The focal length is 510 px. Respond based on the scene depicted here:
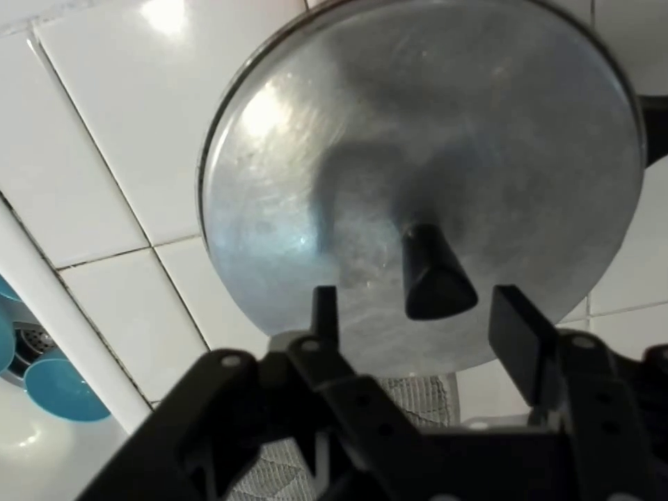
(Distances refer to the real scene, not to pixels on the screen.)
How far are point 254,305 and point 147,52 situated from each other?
115 millimetres

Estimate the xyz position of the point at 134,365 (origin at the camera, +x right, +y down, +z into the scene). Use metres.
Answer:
(-0.123, 0.071, 0.312)

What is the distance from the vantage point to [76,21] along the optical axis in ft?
0.674

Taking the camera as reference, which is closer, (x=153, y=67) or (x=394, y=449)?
(x=394, y=449)

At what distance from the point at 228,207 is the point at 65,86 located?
0.351ft

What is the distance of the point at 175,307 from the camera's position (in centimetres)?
28.8

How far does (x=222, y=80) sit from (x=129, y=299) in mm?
138

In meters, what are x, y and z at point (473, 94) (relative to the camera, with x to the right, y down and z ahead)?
(0.042, -0.047, 0.154)

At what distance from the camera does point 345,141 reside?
161 millimetres

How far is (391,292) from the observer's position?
0.193m

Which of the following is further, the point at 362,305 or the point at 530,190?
the point at 362,305

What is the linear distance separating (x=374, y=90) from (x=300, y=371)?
0.087 m

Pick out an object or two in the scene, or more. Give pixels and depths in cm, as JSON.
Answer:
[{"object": "lid", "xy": [308, 209], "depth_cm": 17.4}]

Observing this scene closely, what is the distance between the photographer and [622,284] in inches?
11.17

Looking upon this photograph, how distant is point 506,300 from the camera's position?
15.4 centimetres

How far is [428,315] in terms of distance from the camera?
0.154 m

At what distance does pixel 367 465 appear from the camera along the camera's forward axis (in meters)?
0.079

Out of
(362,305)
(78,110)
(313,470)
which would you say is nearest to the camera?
(313,470)
